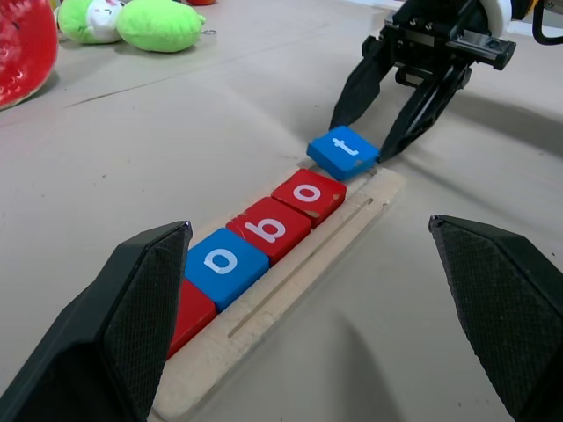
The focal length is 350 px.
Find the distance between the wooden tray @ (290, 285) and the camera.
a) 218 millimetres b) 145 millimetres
b
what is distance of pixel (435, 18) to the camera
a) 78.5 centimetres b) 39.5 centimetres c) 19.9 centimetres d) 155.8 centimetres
c
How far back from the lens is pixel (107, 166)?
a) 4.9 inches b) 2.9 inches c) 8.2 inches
c
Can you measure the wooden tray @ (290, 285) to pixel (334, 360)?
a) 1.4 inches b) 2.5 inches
a
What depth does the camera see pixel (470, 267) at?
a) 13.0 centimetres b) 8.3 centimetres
b
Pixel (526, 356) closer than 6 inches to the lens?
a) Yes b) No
a
